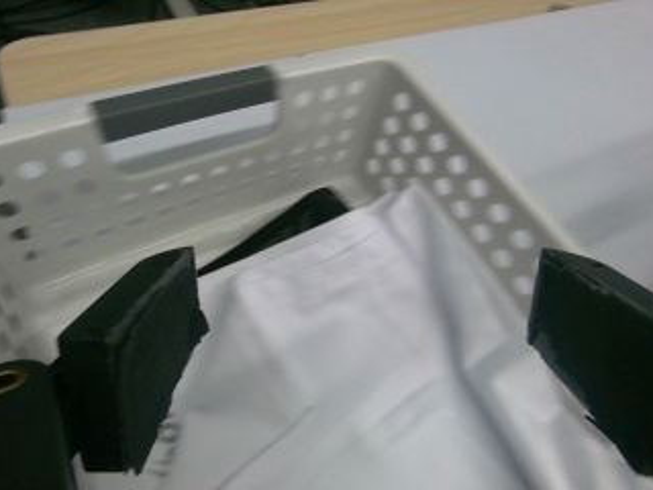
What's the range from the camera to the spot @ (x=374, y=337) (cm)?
21.4 cm
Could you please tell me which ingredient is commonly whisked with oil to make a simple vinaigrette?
Vinegar
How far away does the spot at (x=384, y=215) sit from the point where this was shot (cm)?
23.1 cm
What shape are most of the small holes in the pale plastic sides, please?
Round
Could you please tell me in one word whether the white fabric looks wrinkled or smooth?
Wrinkled
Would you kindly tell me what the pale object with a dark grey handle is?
It is a plastic basket.
